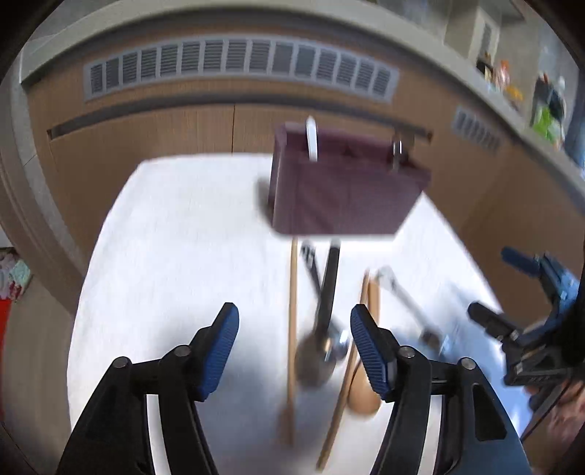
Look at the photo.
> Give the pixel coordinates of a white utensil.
(x=311, y=139)
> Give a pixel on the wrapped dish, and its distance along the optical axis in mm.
I don't see a wrapped dish.
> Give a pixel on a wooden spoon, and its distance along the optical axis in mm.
(x=366, y=395), 145 mm
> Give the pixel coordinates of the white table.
(x=176, y=238)
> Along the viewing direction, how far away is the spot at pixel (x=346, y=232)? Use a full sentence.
The picture puts the spot at pixel (x=346, y=232) at a depth of 268 mm.
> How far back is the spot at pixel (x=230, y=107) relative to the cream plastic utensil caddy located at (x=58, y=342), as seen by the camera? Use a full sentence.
There isn't a cream plastic utensil caddy in this view.
